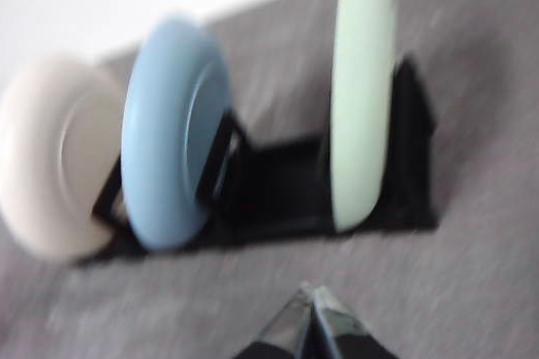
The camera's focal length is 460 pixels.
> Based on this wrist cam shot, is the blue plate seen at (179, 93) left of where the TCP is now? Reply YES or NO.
YES.
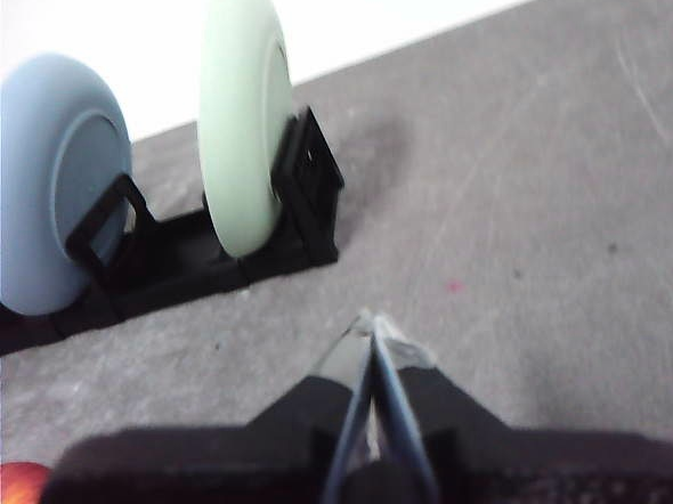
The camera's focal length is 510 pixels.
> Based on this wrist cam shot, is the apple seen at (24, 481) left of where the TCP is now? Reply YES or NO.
YES.
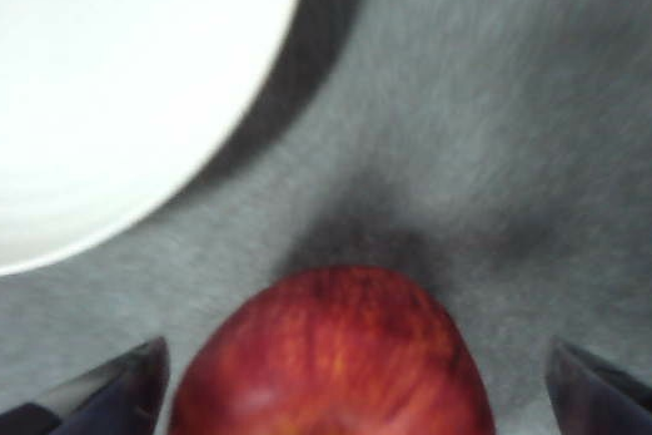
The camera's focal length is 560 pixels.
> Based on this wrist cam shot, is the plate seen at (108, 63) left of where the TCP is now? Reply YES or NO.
YES.
